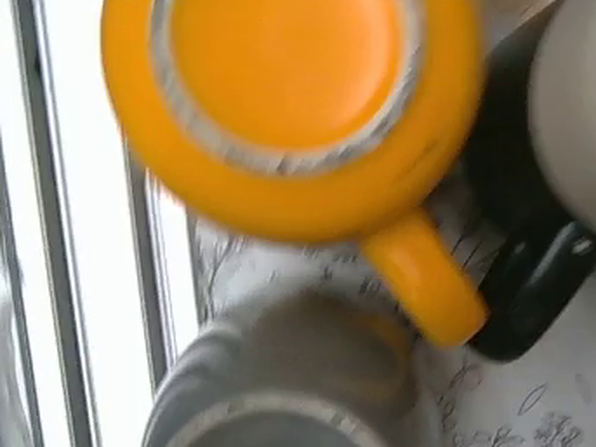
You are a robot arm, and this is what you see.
Where along the depth axis is the spot at pixel (x=386, y=324), counting from the camera (centimetres)?
Answer:
21.5 cm
Where along the depth axis is the spot at pixel (x=341, y=14), counting from the camera (centimetres)?
Answer:
13.2 cm
Where along the depth axis is the spot at pixel (x=49, y=66), counting from the camera (centimetres)?
Answer:
23.9 cm
Where along the depth axis is the spot at pixel (x=63, y=336), counting from the camera (centimetres)?
Answer:
23.9 cm
Where along the depth axis is the spot at pixel (x=28, y=167), counting from the camera (centimetres)?
Answer:
24.0 cm
Where along the depth axis is the spot at pixel (x=301, y=232), counting from the camera (centimetres)?
Answer:
14.2 cm
Depth estimate for the spot at pixel (x=320, y=124), please. Use centimetres.
Answer:
13.3 cm
